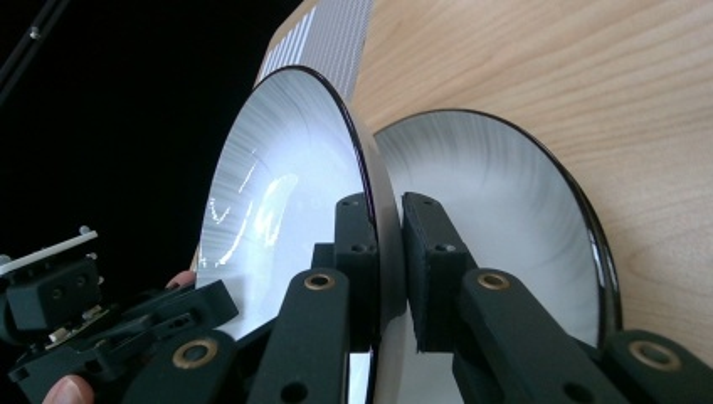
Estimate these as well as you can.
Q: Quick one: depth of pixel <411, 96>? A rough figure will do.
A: I'd estimate 26 centimeters.
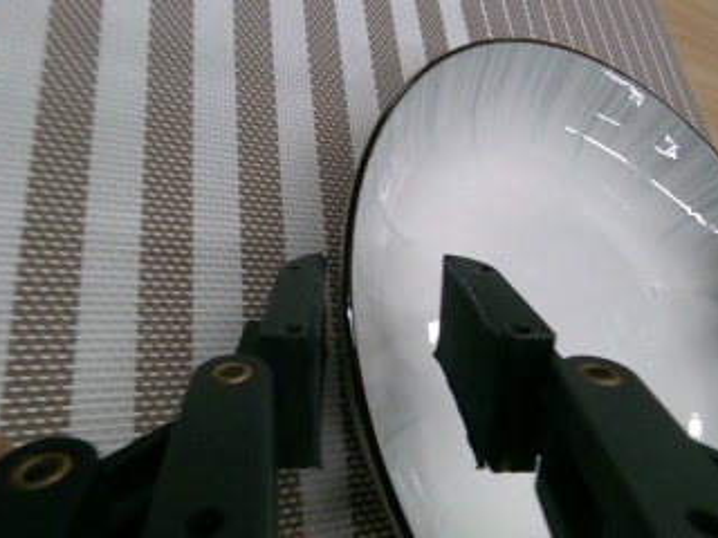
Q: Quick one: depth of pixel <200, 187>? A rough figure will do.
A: I'd estimate 12 centimeters.
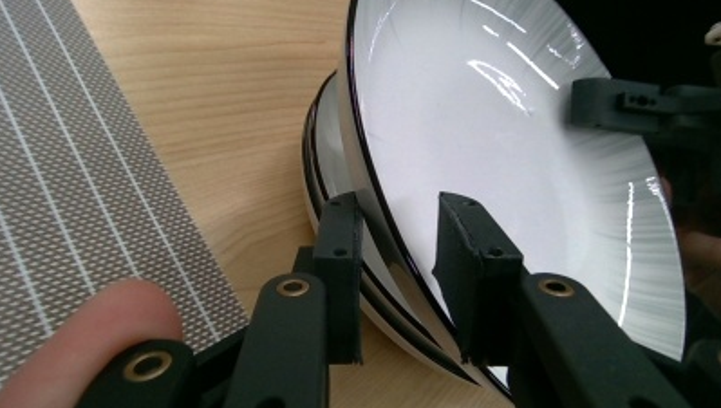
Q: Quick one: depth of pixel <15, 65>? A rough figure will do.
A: I'd estimate 15 centimeters.
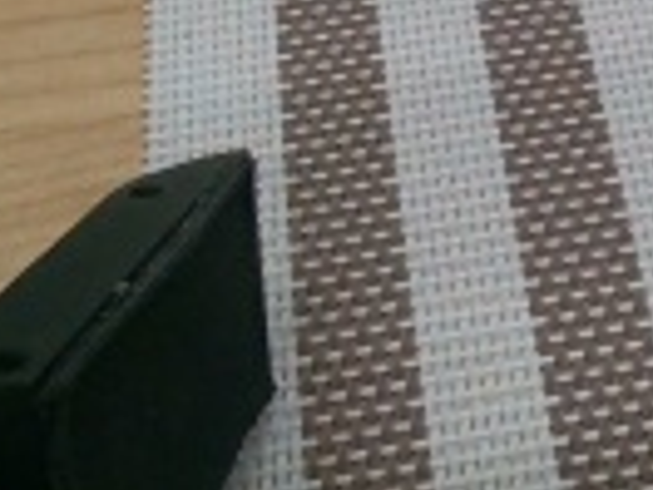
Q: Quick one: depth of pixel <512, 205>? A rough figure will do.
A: I'd estimate 11 centimeters.
